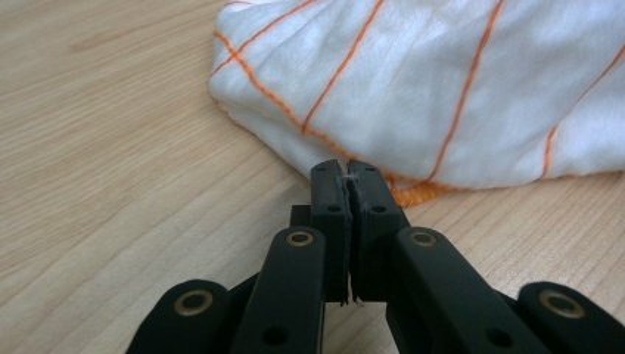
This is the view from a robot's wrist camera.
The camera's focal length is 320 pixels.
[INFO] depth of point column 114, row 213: 12 centimetres
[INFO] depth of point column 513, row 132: 10 centimetres
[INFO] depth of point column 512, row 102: 9 centimetres
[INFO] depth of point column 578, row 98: 10 centimetres
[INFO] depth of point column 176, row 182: 12 centimetres
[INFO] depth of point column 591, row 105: 10 centimetres
